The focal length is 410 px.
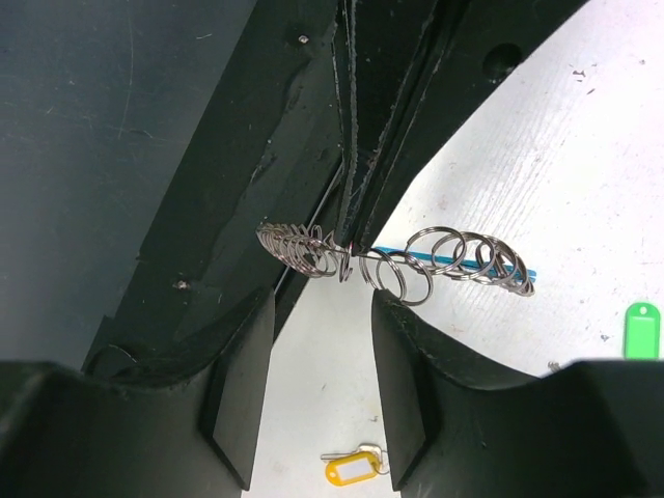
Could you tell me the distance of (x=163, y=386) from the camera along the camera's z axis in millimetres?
61

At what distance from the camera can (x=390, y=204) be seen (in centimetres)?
12.7

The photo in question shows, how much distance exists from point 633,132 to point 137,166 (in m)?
0.42

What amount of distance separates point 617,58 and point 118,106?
426 millimetres

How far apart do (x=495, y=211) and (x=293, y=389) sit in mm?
227

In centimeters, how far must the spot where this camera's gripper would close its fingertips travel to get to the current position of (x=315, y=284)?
20.4

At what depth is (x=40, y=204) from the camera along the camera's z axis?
40.9 centimetres

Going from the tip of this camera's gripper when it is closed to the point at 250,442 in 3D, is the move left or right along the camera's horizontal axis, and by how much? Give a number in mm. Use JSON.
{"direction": "left", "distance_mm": 18}

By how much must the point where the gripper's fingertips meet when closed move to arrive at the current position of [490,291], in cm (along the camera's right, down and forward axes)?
(13.0, 1.6, 17.3)

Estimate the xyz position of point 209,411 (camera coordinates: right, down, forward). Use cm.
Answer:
(-2.1, 2.8, 7.0)

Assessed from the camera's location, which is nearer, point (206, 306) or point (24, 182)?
point (206, 306)

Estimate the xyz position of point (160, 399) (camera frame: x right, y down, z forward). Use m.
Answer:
(-0.021, 0.019, 0.050)

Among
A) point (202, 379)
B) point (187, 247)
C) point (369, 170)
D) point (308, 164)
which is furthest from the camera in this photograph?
point (187, 247)

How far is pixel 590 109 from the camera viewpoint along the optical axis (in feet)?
1.00

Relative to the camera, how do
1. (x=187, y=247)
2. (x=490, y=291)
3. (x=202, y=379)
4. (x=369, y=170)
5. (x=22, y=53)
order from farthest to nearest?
(x=22, y=53) > (x=187, y=247) > (x=490, y=291) > (x=369, y=170) > (x=202, y=379)

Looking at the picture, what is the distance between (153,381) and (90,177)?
0.40m

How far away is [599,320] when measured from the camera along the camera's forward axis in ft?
1.00

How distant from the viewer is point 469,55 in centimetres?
8.9

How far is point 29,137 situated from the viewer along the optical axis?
1.346 ft

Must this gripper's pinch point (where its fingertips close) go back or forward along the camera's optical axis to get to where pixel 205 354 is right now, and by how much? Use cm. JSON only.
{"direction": "back", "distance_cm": 6.4}

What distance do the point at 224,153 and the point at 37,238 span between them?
0.22 m

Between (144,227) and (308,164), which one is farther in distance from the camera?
(144,227)

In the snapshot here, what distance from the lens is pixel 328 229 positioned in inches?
13.86

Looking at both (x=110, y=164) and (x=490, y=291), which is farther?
(x=110, y=164)

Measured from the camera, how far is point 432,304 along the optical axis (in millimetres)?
332

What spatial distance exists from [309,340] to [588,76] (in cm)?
30.4

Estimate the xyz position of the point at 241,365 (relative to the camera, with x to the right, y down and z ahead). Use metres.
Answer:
(-0.021, 0.028, 0.095)
